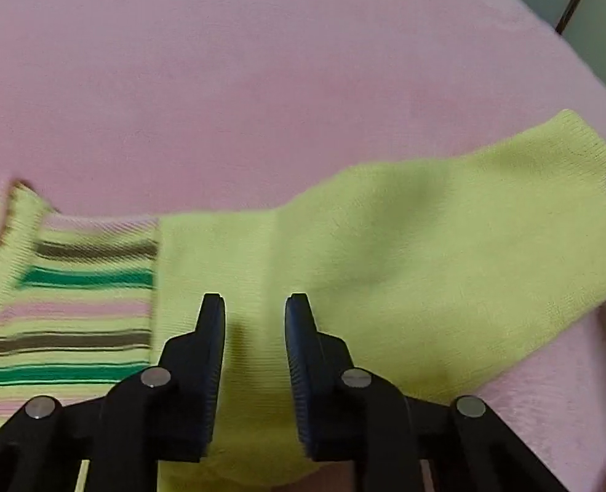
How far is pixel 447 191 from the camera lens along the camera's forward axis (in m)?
0.168

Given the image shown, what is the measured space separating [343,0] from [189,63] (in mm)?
154

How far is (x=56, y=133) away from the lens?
179 millimetres

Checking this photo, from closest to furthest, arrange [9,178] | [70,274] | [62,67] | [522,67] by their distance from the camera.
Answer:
[70,274] < [9,178] < [62,67] < [522,67]

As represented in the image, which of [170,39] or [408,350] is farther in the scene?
[170,39]

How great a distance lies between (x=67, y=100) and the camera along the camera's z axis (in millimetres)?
191

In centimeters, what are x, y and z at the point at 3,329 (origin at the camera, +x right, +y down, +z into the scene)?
(-12.4, 4.0, 12.0)

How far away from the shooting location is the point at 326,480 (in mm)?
125

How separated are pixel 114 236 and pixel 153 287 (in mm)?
31

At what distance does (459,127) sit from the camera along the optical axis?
0.695 feet

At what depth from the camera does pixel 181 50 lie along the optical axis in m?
0.220

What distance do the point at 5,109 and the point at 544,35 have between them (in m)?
0.512

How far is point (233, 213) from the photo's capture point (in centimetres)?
16.5

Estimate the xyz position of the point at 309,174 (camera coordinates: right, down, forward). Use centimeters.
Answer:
(0.4, -3.5, 18.3)

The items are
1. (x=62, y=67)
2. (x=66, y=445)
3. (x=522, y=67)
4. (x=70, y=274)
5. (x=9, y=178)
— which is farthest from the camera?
(x=522, y=67)

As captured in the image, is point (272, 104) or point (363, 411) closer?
point (363, 411)

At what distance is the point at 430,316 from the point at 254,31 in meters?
0.218

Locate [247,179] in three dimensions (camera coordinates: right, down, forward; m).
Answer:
(-0.026, -0.032, 0.178)

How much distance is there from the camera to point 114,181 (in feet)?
0.558

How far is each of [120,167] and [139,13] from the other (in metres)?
0.161

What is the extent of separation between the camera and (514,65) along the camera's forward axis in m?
0.261

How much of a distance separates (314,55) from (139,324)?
0.650 ft

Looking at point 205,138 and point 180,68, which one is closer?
point 205,138
